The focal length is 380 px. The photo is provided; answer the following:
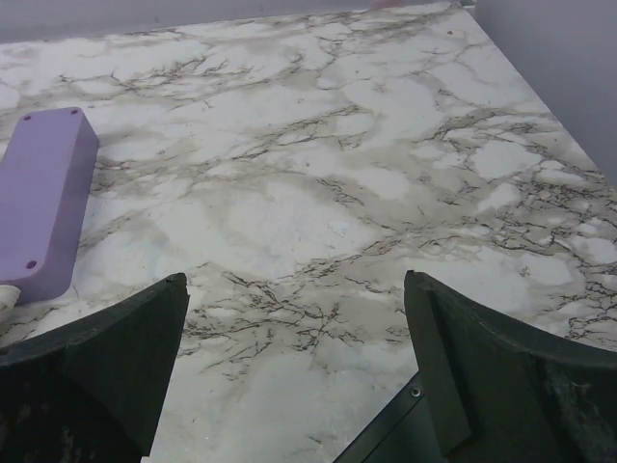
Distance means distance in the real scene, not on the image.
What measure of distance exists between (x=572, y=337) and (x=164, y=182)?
0.298 meters

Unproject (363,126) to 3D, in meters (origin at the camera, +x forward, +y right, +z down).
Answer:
(0.331, 0.046, -0.094)

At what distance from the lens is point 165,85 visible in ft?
1.225

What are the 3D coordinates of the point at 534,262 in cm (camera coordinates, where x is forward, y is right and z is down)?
(25.0, 14.9, 1.9)

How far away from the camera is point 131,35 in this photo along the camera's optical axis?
43.2cm

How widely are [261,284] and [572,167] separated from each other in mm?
263

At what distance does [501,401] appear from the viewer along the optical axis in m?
0.076

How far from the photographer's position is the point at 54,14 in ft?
1.393

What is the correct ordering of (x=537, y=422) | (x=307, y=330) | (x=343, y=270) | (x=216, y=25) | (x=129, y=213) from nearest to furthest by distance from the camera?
(x=537, y=422), (x=307, y=330), (x=343, y=270), (x=129, y=213), (x=216, y=25)

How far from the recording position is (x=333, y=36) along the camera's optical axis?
16.62 inches

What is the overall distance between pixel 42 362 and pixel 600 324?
0.274 meters

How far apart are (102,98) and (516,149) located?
38.1 cm

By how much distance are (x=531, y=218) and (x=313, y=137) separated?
0.593ft

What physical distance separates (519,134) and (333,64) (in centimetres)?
19.3

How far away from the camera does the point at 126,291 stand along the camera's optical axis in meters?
0.242

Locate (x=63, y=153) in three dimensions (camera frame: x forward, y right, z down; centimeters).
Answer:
(27.5, -18.3, -5.9)

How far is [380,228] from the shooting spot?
10.55 inches

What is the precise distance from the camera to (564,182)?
0.955ft

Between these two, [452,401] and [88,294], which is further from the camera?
[88,294]

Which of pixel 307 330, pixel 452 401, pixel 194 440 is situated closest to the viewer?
pixel 452 401

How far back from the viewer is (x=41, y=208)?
0.803 feet

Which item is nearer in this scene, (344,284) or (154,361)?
(154,361)

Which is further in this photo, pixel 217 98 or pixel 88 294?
pixel 217 98
